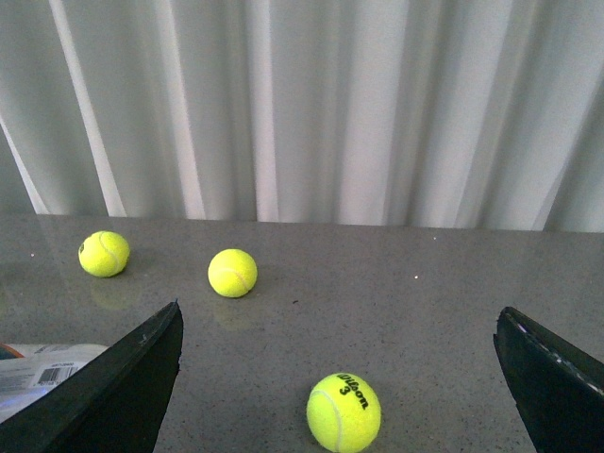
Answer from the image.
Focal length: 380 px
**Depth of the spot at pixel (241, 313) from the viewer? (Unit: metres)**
0.505 m

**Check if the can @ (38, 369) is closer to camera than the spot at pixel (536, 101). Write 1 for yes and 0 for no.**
1

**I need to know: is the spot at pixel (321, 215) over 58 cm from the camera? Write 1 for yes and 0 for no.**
1

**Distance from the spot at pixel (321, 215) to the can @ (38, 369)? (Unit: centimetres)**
53.6 cm

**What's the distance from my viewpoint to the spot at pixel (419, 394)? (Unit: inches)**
15.8 in

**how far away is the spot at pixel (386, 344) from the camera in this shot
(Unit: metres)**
0.462 m

